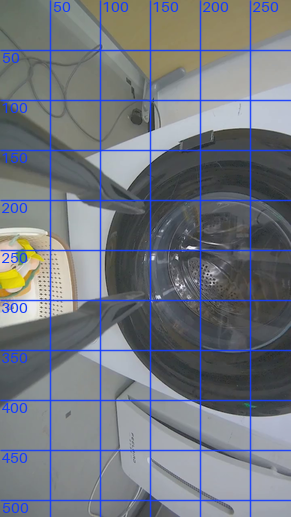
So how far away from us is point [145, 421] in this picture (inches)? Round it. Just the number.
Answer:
28
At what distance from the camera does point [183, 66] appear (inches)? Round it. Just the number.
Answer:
33
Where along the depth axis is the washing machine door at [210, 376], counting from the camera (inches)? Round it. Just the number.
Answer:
14
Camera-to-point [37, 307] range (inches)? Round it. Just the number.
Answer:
22
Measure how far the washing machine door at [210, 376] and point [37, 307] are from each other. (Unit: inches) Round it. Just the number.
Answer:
19
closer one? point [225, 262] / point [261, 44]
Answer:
point [225, 262]
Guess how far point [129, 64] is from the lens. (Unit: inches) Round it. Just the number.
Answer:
34
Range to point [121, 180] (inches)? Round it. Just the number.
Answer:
19
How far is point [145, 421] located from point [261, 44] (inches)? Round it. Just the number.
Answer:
59
